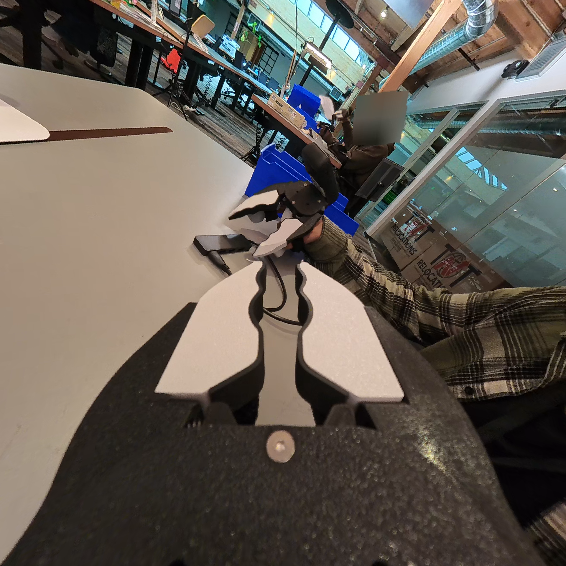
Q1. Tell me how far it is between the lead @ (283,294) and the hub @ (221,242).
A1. 124 millimeters

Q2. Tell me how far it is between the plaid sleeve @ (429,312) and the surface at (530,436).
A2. 222 millimeters

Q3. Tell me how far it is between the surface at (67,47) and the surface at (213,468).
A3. 3837 millimeters

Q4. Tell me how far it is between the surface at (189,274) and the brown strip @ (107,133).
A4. 333 millimeters

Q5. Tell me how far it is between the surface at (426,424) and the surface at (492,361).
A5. 419 millimeters

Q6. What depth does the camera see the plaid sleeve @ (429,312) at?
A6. 470 millimeters

